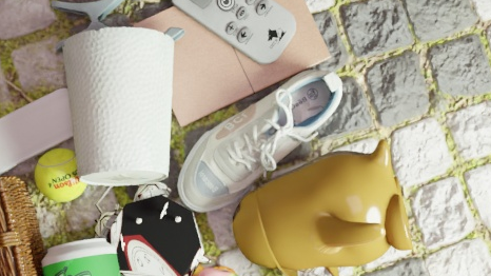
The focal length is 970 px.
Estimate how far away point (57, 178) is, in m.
1.141
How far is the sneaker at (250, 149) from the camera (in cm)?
117.1
